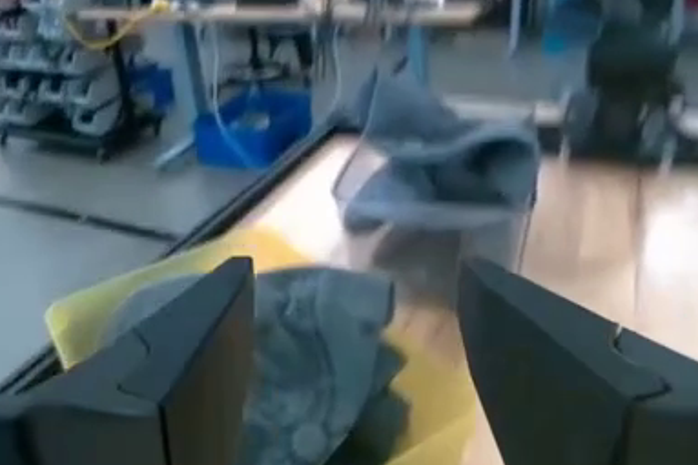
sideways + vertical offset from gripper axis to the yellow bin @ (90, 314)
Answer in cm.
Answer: 16.9 cm to the left, then 18.2 cm down
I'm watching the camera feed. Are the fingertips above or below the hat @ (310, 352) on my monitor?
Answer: above
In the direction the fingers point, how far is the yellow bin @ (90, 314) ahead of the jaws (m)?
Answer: 0.276 m
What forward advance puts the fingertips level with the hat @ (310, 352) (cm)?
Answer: 17.8 cm
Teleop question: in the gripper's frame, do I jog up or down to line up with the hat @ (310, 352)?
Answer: down
